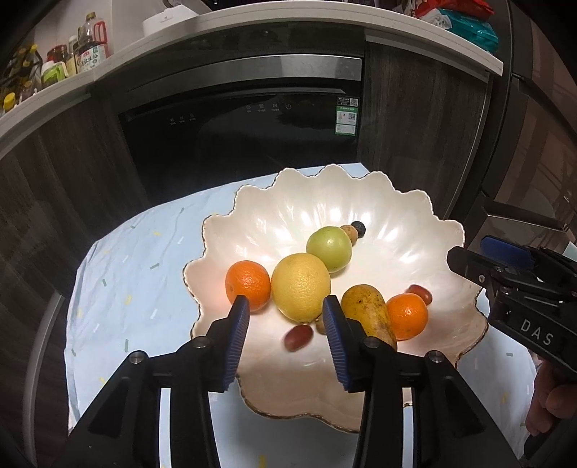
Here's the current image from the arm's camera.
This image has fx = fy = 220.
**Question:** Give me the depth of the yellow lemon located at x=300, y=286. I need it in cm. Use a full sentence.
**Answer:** Relative to the camera, the yellow lemon located at x=300, y=286 sits at a depth of 17.4 centimetres.

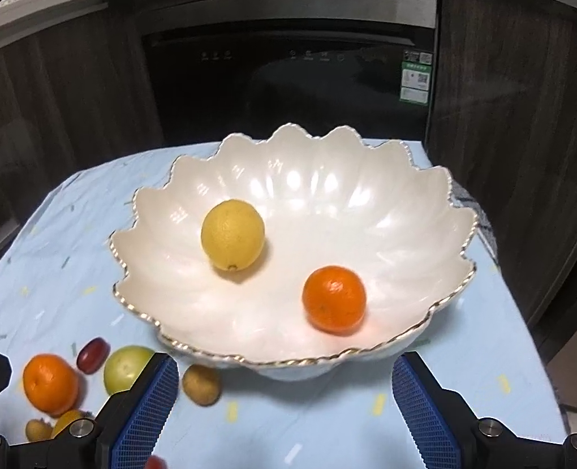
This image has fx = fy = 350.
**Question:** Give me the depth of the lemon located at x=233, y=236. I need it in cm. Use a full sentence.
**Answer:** Relative to the camera, the lemon located at x=233, y=236 sits at a depth of 26.6 centimetres.

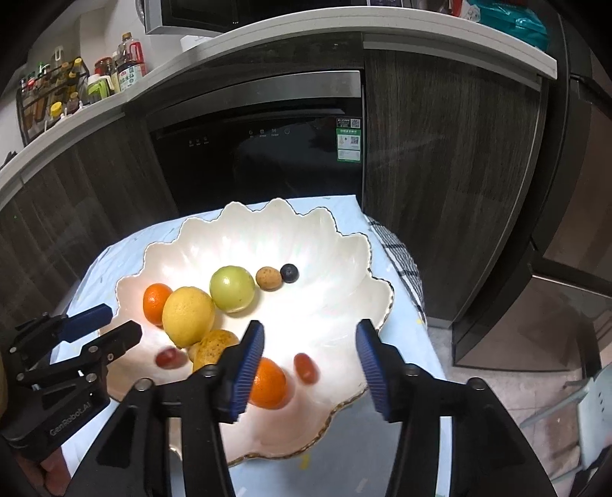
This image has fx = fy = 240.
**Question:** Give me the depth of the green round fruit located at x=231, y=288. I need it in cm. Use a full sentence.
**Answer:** Relative to the camera, the green round fruit located at x=231, y=288 sits at a depth of 21.5 centimetres.

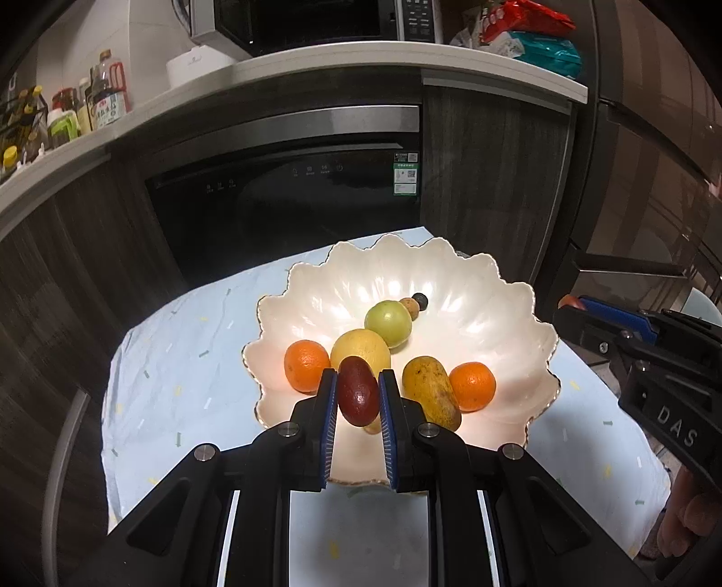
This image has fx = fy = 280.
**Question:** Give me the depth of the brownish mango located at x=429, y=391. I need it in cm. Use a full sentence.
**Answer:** Relative to the camera, the brownish mango located at x=429, y=391 sits at a depth of 19.8 centimetres.

